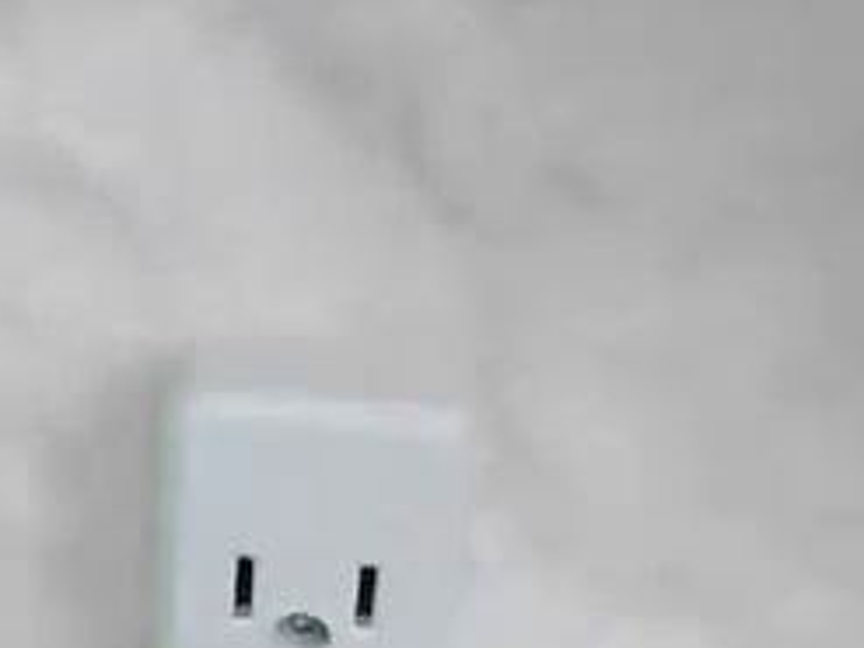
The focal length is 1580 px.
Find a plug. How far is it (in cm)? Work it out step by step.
Pixel: (316, 509)
Edges: (155, 617), (447, 645)
Size in the image = √((447 - 155)² + (645 - 617)²) = 293 px
Physical size ≈ 3.0 cm
Depth = focal length × physical size / size in the image = 1580 × 3.0 / 293 = 16.2 cm
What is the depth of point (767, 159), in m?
0.157
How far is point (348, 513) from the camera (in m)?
0.159
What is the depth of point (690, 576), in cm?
17.2
